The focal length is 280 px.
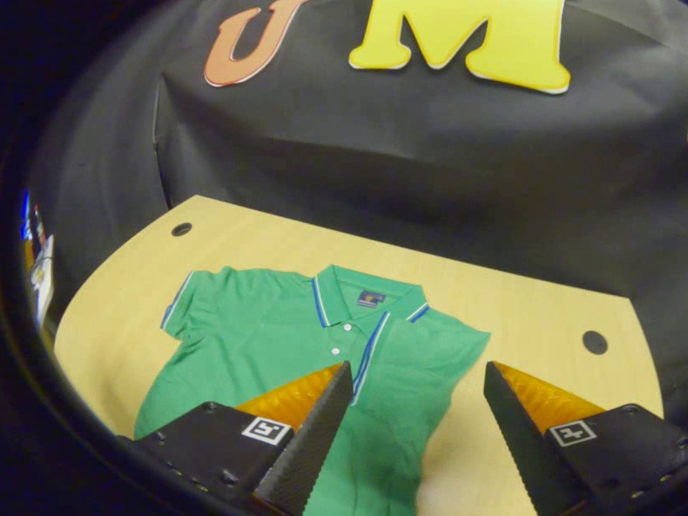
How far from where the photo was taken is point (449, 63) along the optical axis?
0.902ft

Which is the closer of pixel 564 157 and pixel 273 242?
pixel 564 157

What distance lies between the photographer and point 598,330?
0.28 meters

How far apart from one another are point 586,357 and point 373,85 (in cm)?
59.5

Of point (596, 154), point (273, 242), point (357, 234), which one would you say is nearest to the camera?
point (596, 154)

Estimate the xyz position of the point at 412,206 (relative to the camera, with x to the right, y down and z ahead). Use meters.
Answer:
(0.120, -0.106, 0.467)

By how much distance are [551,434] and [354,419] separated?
9.26 inches

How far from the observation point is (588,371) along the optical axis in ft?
0.75

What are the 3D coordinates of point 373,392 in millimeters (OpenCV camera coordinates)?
(22, 167, 264)

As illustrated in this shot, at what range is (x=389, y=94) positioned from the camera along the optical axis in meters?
0.35

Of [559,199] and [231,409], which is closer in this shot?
[231,409]

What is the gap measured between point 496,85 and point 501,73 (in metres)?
0.02

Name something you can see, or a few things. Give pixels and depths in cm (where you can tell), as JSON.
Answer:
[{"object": "green polo shirt", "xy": [279, 344], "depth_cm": 32.1}, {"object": "sleeve", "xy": [190, 297]}, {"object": "pale wooden bench", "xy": [538, 319], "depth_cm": 32.7}]

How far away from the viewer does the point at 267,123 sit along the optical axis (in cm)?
49.9

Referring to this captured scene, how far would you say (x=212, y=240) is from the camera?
528mm

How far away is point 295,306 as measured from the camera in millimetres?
378

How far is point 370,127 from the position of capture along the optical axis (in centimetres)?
40.6

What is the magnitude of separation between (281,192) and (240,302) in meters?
0.33
